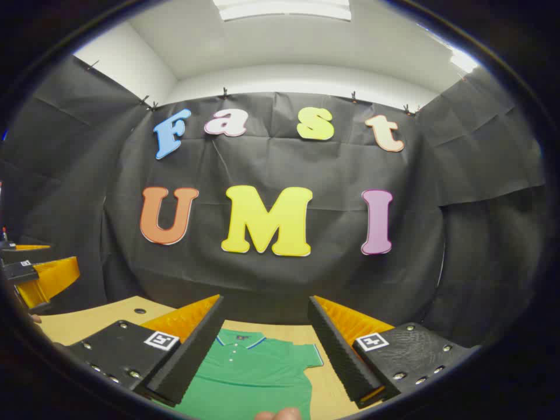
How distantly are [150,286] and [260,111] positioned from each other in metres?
1.175

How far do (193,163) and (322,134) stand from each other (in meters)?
0.681

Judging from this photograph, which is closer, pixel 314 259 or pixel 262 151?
pixel 314 259

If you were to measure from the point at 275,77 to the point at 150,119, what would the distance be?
959 millimetres

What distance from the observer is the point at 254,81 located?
3.444 ft

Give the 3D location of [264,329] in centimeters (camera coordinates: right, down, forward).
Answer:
(-5.1, 53.1, 59.5)

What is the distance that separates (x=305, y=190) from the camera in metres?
0.795

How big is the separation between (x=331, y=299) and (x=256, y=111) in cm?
112.2

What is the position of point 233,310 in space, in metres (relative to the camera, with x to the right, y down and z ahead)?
(-0.184, 0.467, 0.652)

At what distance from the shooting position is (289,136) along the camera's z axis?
886 mm

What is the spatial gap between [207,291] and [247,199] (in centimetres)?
47.5

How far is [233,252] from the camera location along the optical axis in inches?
27.99

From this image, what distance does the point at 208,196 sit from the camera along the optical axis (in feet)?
2.533

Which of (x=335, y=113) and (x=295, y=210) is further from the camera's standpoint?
(x=335, y=113)

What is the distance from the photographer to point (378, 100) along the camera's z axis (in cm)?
103.4

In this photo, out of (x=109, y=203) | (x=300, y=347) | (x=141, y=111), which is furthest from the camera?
(x=141, y=111)

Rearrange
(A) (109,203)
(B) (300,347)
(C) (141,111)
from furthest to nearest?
(C) (141,111) > (A) (109,203) > (B) (300,347)

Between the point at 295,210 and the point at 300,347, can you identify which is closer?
the point at 300,347

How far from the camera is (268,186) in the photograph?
0.794m

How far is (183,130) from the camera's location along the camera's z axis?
0.855 meters

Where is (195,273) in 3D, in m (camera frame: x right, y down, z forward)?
(-0.348, 0.297, 0.677)

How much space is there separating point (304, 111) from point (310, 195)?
1.938 ft

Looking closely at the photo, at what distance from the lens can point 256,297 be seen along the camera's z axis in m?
0.665
